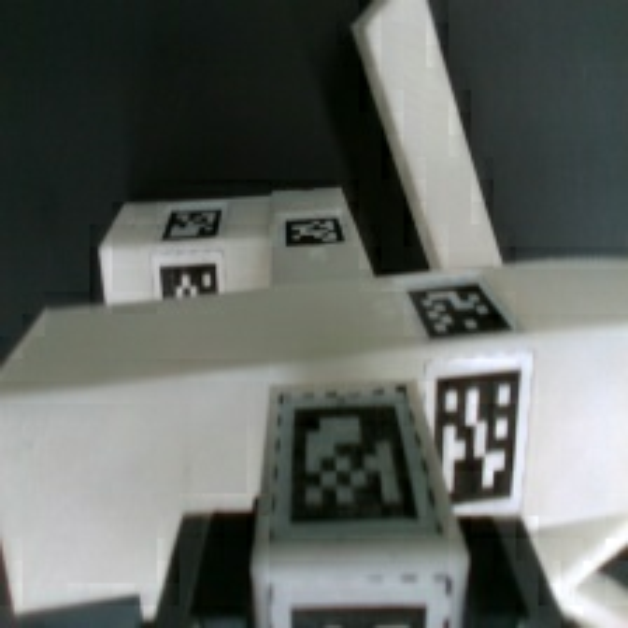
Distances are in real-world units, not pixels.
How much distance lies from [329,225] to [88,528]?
0.087m

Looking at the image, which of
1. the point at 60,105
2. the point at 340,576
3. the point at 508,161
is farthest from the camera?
the point at 508,161

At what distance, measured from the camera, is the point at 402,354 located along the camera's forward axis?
105 millimetres

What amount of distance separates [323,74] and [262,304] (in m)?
0.086

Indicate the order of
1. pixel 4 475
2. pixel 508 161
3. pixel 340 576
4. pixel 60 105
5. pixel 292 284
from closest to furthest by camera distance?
pixel 340 576, pixel 4 475, pixel 292 284, pixel 60 105, pixel 508 161

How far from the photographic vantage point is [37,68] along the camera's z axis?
173mm

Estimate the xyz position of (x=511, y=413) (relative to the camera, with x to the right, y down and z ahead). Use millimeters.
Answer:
(48, 15, 111)

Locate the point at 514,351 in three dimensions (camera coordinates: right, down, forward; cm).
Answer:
(4.8, 0.6, 10.8)

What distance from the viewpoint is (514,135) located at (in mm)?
196

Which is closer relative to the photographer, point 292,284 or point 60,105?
point 292,284

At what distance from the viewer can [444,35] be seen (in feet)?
0.607

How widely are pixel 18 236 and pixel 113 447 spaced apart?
0.119 m

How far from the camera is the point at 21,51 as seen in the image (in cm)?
17.1

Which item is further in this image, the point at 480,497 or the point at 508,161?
the point at 508,161

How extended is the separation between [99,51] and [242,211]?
7.0 centimetres

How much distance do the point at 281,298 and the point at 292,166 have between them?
7.7 centimetres

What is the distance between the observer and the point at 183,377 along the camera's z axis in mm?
100

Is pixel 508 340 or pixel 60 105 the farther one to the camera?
pixel 60 105

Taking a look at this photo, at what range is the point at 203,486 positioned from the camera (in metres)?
0.105

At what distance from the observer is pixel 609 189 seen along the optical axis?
20.5 cm

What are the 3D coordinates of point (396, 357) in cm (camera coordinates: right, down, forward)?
(1.8, 0.6, 10.4)

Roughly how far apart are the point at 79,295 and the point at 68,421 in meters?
0.105

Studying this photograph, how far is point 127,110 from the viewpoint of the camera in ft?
0.588
